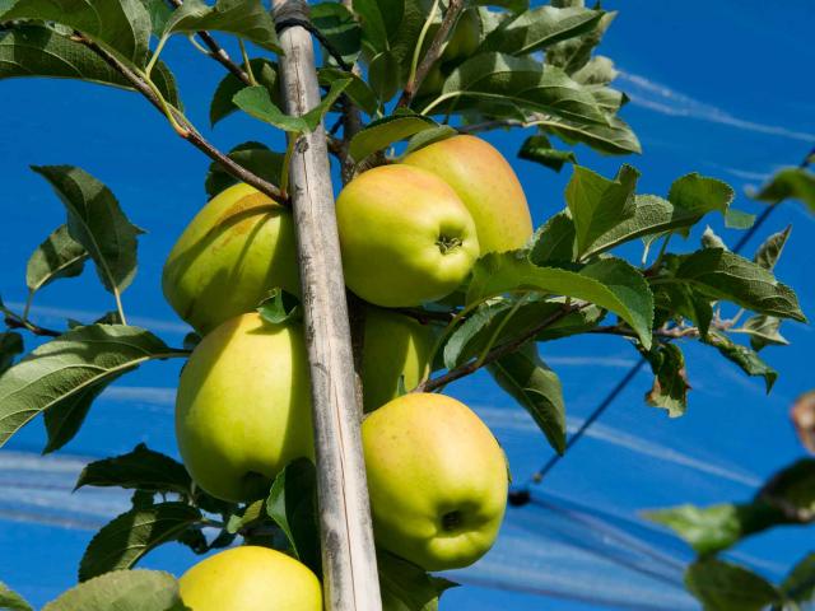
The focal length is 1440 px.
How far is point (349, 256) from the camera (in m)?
0.67
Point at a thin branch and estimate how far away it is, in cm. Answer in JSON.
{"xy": [186, 125], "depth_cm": 65.4}
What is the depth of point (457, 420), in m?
0.63
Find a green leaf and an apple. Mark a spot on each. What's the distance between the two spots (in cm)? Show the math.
Green leaf: at (572, 284), depth ≈ 60.2 cm
Apple: at (243, 406), depth ≈ 64.4 cm
Offset across the image ≈ 15.2 cm
Depth offset = 64.4 - 60.2 = 4.2 cm
Distance = √(offset across the image² + depth offset²) = √(15.2² + 4.2²) = 15.8 cm
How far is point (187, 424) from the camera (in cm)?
66.0
